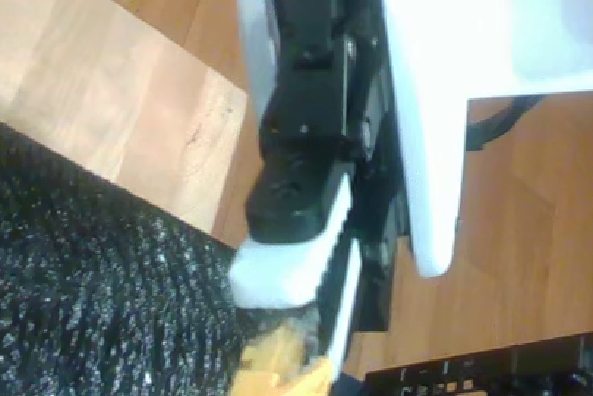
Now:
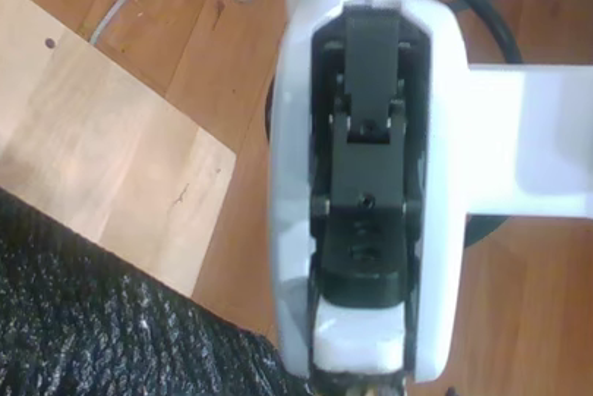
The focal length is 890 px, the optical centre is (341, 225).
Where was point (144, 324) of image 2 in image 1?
[161, 258]
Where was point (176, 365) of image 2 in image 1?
[196, 297]
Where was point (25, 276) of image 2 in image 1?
[40, 212]
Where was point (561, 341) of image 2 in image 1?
out of view
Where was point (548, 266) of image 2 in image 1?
[577, 206]
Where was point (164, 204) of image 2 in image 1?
[178, 145]
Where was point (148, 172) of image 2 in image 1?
[160, 113]
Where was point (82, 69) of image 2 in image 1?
[87, 13]
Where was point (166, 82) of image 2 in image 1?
[181, 39]
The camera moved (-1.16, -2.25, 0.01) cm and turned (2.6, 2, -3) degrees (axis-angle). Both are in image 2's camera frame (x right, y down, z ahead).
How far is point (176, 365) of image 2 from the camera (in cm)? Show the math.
In image 1: (196, 297)
Lens distortion: small
Without the rotation = (196, 297) rotated by (-2.6, -2, 3) degrees = (159, 330)
Shift in y = 330 - 365 = -35 px
Pixels from centre = 330 - 225 = 105 px
Depth = (focal length * move down - pixels from centre * move ahead) / shift = (890 * (-2.25) - 105 * 0.01) / (-35) = (-2002.5 - 1.05) / (-35) = -2003.55 / (-35) = 57.2 cm
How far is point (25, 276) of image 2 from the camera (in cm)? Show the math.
In image 1: (40, 212)
Lens distortion: small
Without the rotation = (40, 212) rotated by (-2.6, -2, 3) degrees = (5, 236)
Shift in y = 236 - 276 = -40 px
Pixels from centre = 236 - 225 = 11 px
Depth = (focal length * move down - pixels from centre * move ahead) / shift = (890 * (-2.25) - 11 * 0.01) / (-40) = (-2002.5 - 0.11) / (-40) = -2002.61 / (-40) = 50.1 cm
